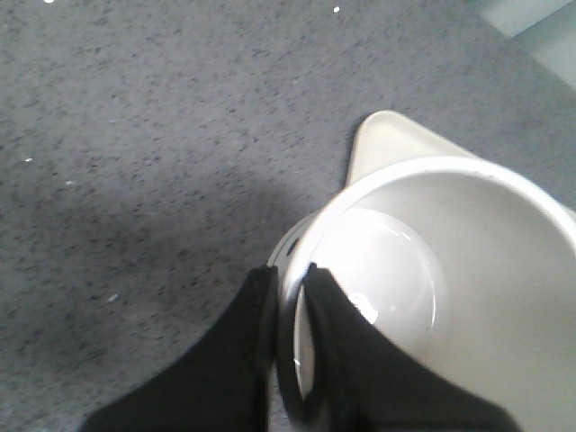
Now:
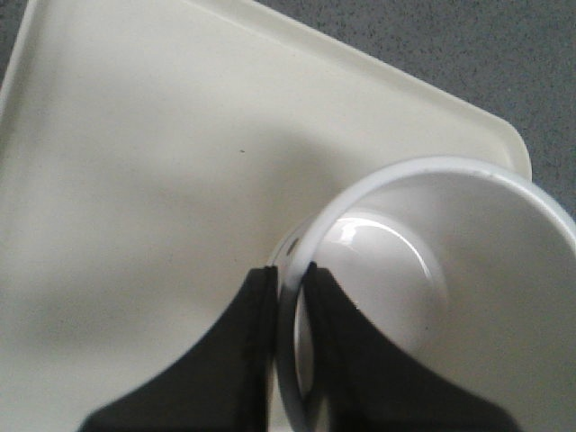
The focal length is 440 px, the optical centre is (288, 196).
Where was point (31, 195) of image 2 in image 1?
hidden
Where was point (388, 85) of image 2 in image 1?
hidden
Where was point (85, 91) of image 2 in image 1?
hidden
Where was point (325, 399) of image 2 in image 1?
on the gripper
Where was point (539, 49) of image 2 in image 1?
out of view
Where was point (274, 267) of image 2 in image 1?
on the gripper
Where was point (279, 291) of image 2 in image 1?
on the gripper
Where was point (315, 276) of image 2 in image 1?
on the gripper
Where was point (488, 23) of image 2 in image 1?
[556, 146]
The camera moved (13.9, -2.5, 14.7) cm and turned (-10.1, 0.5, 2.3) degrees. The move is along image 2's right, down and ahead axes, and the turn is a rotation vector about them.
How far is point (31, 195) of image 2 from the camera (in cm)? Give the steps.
Match in image 1: hidden, so can't triangulate
Depth ≈ 16.7 cm
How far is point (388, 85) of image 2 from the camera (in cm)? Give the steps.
Match in image 1: hidden, so can't triangulate
Depth ≈ 25.9 cm
